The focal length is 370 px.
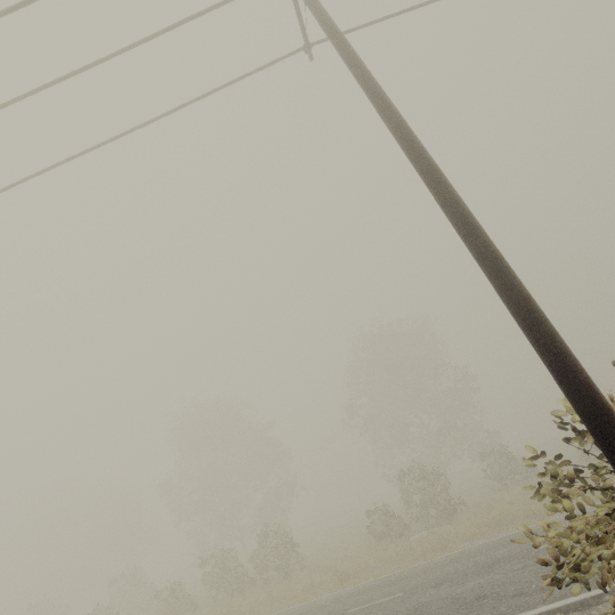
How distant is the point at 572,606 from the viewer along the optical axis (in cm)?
748

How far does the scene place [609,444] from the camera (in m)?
3.30

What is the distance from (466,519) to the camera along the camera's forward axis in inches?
768

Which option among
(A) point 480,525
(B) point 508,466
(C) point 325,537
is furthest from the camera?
(C) point 325,537

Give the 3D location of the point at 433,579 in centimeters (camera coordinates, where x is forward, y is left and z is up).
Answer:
(1141, -385, -842)

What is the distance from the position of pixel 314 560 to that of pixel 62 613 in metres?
21.4

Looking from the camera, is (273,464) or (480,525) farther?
(273,464)

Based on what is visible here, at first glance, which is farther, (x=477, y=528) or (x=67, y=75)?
(x=477, y=528)

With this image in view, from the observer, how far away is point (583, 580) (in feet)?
12.4

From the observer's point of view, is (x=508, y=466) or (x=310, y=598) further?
(x=508, y=466)

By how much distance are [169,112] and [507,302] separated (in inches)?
310

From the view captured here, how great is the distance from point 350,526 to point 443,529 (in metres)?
17.1

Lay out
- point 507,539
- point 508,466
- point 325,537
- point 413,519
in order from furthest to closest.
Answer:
point 325,537 → point 508,466 → point 413,519 → point 507,539

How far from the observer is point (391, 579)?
13.2 metres

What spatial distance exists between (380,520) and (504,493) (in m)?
8.23
